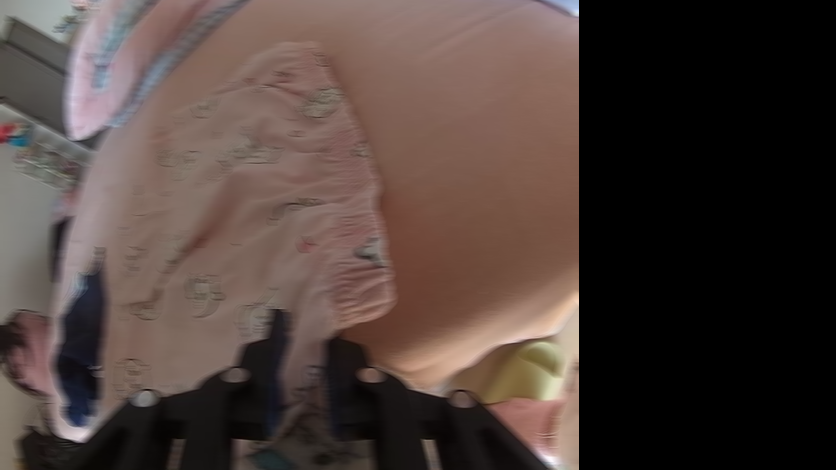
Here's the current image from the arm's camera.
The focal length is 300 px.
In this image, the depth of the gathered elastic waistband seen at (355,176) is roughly 6 in.
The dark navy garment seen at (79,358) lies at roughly 13 in from the camera.
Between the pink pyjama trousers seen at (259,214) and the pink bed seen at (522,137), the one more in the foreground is the pink bed.
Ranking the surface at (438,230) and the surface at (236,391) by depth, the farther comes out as the surface at (438,230).
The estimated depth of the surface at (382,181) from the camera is 6 in.
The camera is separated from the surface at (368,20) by 9 in.
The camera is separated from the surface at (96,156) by 46 in.
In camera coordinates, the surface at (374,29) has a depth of 8 in.
